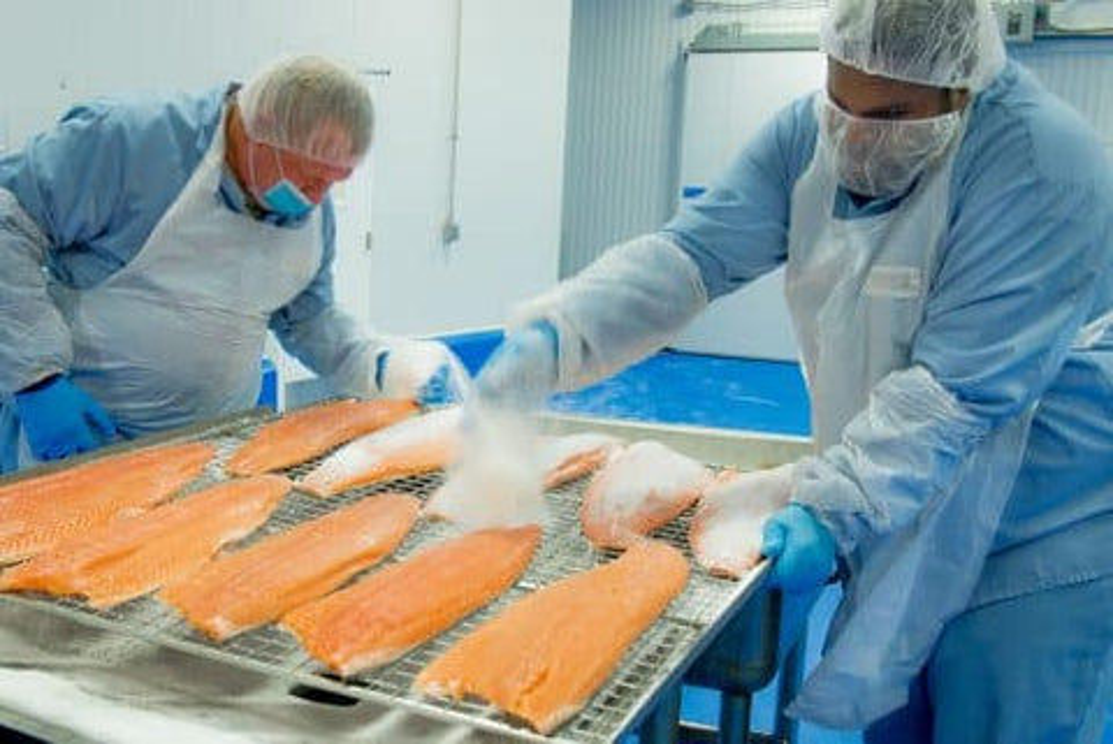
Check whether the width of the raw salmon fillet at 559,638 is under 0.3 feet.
no
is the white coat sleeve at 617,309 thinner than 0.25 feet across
no
